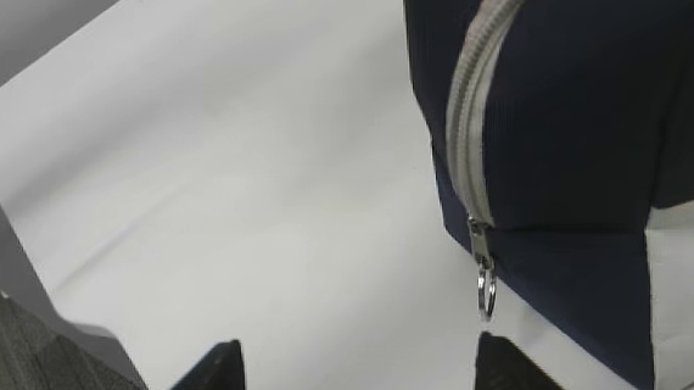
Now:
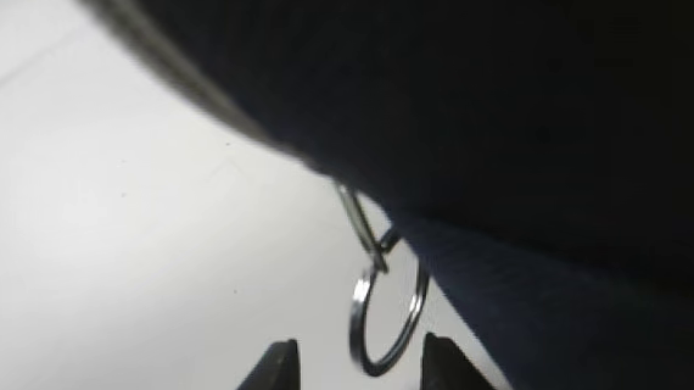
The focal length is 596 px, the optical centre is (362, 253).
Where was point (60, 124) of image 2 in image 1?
[177, 267]
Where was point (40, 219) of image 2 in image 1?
[192, 328]
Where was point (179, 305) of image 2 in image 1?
[322, 350]
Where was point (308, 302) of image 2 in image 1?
[406, 326]
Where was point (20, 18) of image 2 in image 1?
[101, 203]
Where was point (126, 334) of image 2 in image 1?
[292, 375]
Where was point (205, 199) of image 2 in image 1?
[312, 287]
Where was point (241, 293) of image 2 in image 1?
[361, 332]
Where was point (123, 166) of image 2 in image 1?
[242, 282]
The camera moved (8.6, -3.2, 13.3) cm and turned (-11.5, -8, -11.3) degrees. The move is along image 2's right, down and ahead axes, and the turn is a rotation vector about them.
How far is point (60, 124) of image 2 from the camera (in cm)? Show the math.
Match in image 1: (177, 267)
Lens distortion: small
Corrected for the turn = (177, 267) rotated by (11.5, 8, 11.3) degrees = (274, 120)
Shift in x = 274 − 60 = 214 px
Pixels from centre = 274 − 362 = -88 px
Depth = (focal length × move right − pixels from centre × move ahead) ÷ shift = (596 × 8.6 − (-88) × 13.3) ÷ 214 = (5125.6 − (-1170.4)) ÷ 214 = 6296 ÷ 214 = 29.4 cm
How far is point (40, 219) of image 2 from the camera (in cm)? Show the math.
Match in image 1: (192, 328)
Lens distortion: small
Corrected for the turn = (192, 328) rotated by (11.5, 8, 11.3) degrees = (279, 182)
Shift in x = 279 − 40 = 239 px
Pixels from centre = 279 − 362 = -83 px
Depth = (focal length × move right − pixels from centre × move ahead) ÷ shift = (596 × 8.6 − (-83) × 13.3) ÷ 239 = (5125.6 − (-1103.9)) ÷ 239 = 6229.5 ÷ 239 = 26.1 cm
